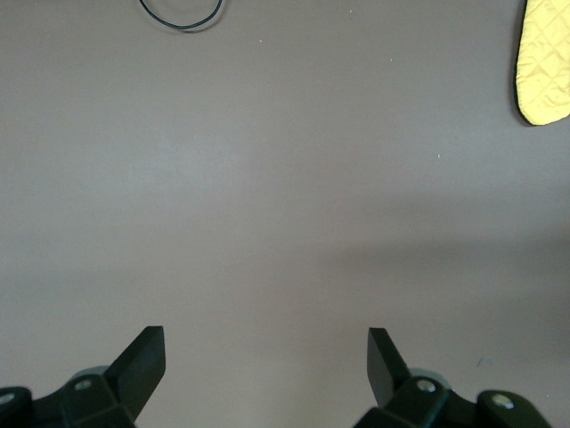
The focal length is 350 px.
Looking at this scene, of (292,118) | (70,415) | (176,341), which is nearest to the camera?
(70,415)

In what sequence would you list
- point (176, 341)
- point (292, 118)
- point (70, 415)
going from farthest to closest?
point (176, 341), point (292, 118), point (70, 415)

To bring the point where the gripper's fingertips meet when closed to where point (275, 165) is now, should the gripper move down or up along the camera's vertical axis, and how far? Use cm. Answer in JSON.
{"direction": "up", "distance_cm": 15.2}

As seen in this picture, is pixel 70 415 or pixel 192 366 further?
pixel 192 366

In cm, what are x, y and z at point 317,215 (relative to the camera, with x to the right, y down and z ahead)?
(5.1, -0.4, 59.6)

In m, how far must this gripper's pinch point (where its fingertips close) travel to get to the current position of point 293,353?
0.495

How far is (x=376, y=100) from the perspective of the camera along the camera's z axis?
57.7 cm

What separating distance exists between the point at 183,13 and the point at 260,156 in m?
0.268

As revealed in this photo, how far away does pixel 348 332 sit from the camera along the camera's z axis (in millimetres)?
618

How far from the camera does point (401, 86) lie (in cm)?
57.4

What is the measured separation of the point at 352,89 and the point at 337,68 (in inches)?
1.71

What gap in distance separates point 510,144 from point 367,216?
27.0 cm

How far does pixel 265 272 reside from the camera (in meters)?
0.609

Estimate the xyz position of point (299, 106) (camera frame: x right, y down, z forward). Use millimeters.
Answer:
(20, -187, 580)

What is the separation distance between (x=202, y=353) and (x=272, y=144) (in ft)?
1.302

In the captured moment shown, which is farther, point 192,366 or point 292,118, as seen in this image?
point 192,366

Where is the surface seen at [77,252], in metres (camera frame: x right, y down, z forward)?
(-0.378, 0.063, 0.614)

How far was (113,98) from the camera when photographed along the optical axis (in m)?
0.586

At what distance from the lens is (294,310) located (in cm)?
61.5

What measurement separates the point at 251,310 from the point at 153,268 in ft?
0.624

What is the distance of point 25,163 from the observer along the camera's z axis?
0.600m

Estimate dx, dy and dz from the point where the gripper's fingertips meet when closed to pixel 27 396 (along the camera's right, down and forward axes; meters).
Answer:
(-0.070, -0.007, -0.058)

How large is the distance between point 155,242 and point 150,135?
0.186 meters

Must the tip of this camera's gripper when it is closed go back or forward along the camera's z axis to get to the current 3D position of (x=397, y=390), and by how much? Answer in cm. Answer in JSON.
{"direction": "back", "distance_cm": 5.4}

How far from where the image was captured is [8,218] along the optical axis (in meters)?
0.611

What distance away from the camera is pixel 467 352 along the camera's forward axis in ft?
2.028
